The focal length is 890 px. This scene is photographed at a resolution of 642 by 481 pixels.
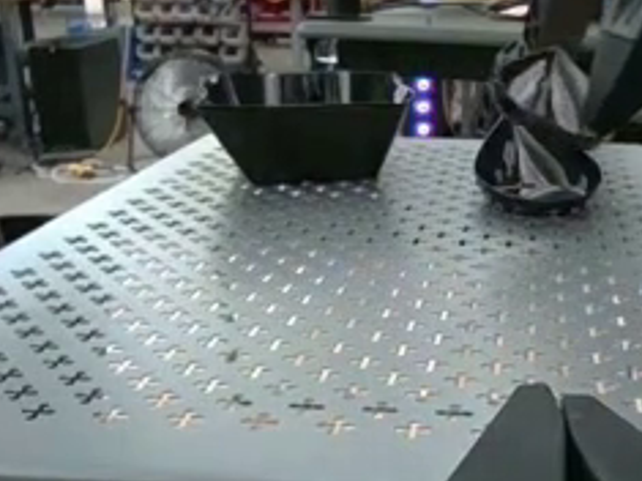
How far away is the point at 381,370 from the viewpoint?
0.184 metres

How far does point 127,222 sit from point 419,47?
64.1 centimetres

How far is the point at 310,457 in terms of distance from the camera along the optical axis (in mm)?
155

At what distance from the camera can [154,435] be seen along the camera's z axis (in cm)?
16.5

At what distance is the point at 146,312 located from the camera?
220mm

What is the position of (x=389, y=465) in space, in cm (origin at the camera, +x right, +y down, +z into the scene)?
(1.2, 3.9, 15.1)

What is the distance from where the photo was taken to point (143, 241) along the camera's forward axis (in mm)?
277

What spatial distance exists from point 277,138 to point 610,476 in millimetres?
271

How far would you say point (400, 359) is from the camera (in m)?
0.188

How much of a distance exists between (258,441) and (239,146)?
19.5 cm

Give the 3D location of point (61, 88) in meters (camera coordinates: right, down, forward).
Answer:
(-0.857, -0.511, 3.234)

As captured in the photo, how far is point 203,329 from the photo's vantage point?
0.210 meters

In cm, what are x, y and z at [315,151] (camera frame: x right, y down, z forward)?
(-0.1, -3.3, 34.1)

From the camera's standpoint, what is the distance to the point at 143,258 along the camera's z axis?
10.34 inches

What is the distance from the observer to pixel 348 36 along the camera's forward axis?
94.1cm
